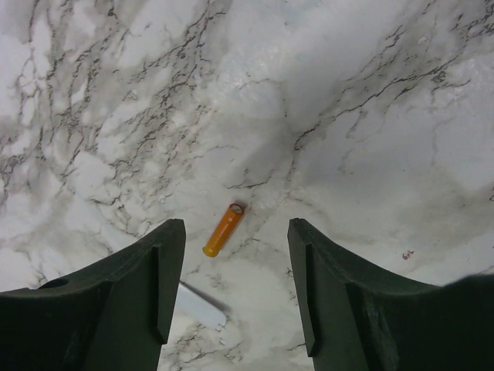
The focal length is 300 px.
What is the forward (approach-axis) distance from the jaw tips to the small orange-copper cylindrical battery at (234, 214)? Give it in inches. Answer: approximately 1.0 inches
